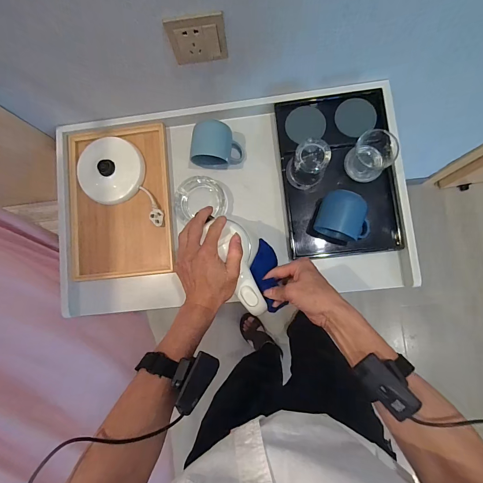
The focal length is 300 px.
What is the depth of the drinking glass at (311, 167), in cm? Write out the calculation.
Edges: (323, 140), (294, 187)
Actual size ≈ 11.0 cm
Size in pixels = √((323 − 294)² + (187 − 140)²) = 55 px
Distance = focal length × actual size / size in pixels = 300 × 11.0 / 55 = 60.0 cm
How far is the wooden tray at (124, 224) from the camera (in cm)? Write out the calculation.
Edges: (119, 127), (119, 278)
Actual size ≈ 34.1 cm
Size in pixels = 278 − 127 = 151 px
Distance = focal length × actual size / size in pixels = 300 × 34.1 / 151 = 67.7 cm
